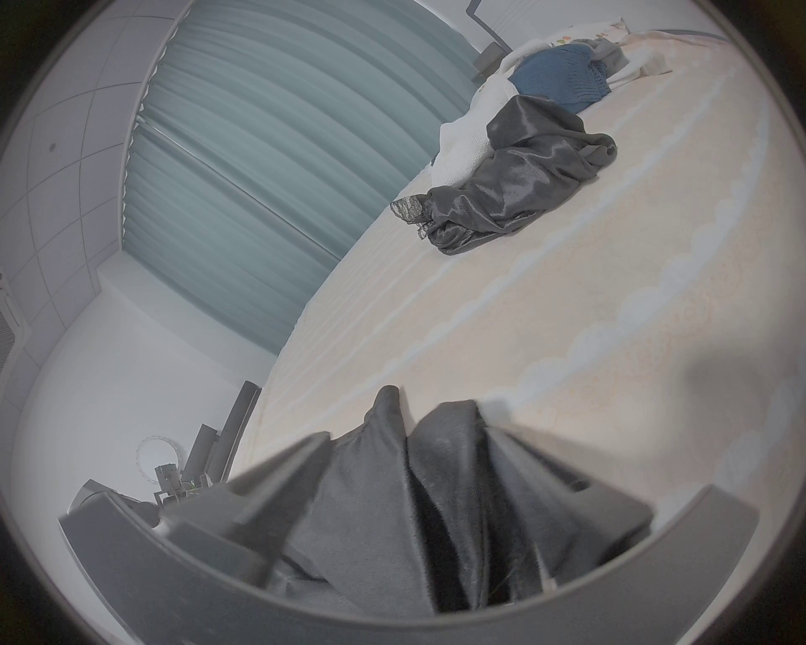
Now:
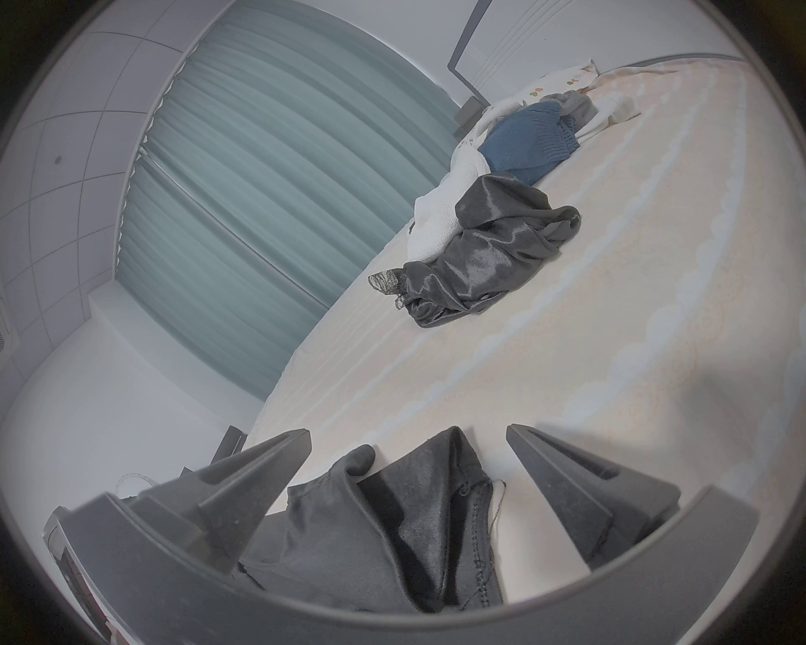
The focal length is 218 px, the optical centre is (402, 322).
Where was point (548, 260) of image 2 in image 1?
[586, 183]
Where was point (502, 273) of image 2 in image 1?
[540, 190]
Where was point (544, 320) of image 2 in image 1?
[587, 233]
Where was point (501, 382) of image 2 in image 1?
[543, 293]
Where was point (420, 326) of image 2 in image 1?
[445, 254]
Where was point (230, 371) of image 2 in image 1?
[244, 327]
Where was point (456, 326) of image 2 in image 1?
[487, 248]
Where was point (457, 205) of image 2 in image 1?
[489, 125]
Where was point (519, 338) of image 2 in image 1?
[560, 251]
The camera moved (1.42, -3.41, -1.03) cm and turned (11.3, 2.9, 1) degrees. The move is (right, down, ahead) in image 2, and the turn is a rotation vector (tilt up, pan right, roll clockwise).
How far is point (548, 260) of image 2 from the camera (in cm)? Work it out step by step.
In image 1: (586, 183)
Lens distortion: too large to triangulate
Depth ≈ 16.0 cm
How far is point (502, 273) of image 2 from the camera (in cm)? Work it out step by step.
In image 1: (540, 190)
Lens distortion: too large to triangulate
Depth ≈ 16.7 cm
